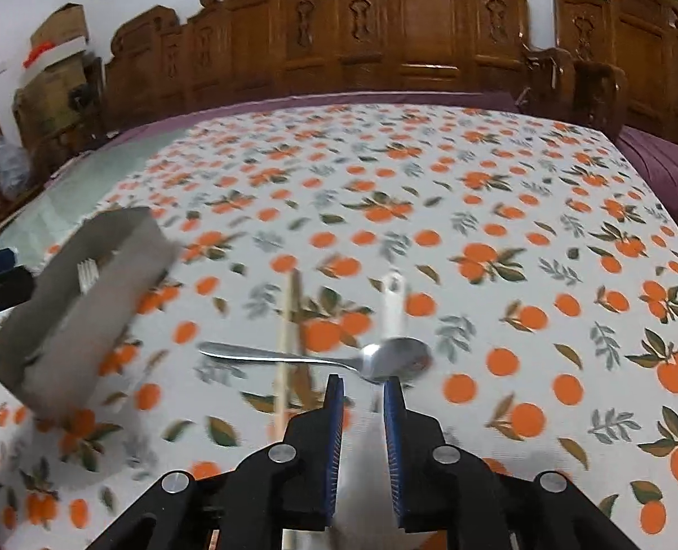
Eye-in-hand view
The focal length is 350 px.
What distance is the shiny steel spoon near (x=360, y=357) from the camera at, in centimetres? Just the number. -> 20.2
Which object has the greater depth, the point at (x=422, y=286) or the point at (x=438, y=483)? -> point at (x=422, y=286)
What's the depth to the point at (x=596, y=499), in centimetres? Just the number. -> 11.2
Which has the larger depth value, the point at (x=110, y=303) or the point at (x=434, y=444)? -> point at (x=110, y=303)
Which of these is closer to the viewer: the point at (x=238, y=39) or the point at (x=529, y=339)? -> point at (x=529, y=339)
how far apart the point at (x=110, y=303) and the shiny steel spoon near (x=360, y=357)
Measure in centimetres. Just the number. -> 20.2
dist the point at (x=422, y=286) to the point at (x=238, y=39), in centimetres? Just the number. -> 147.1
